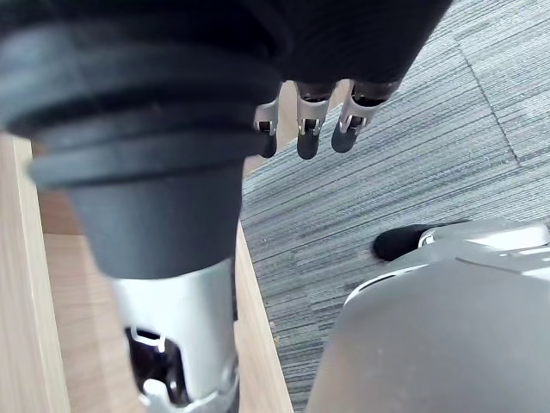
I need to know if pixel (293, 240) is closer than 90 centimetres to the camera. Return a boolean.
true
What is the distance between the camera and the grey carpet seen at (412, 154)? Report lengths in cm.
55.1 centimetres
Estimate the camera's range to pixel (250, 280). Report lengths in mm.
635 millimetres
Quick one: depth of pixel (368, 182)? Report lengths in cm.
57.7 centimetres
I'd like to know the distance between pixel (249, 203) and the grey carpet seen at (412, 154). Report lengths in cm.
39.4 centimetres
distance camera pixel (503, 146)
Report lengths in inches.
19.6 inches
